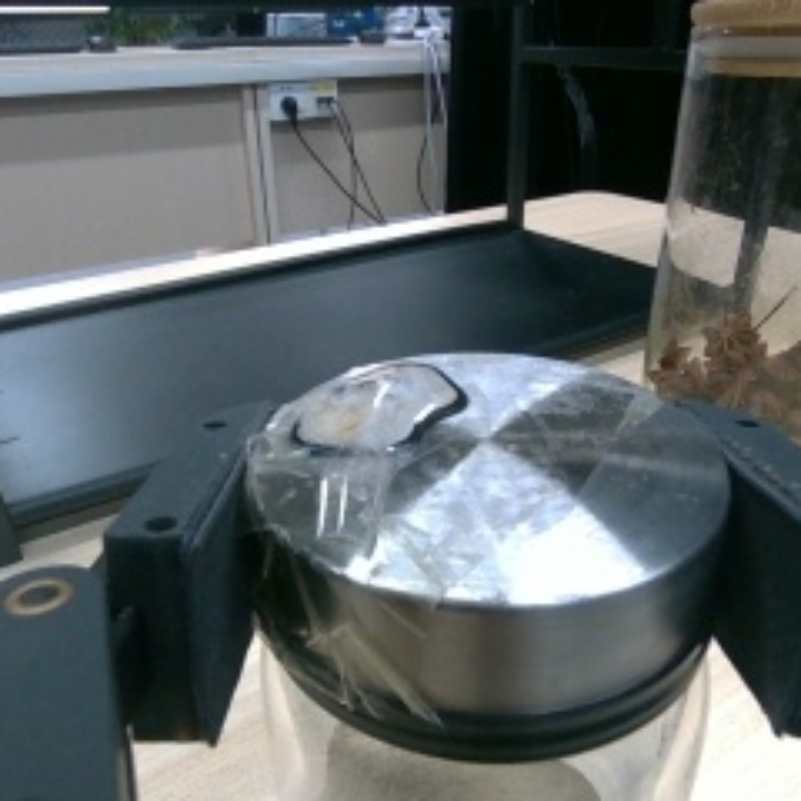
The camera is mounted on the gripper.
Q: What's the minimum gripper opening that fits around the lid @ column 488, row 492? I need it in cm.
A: 3.9 cm
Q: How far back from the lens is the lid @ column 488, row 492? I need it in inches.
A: 2.6 in
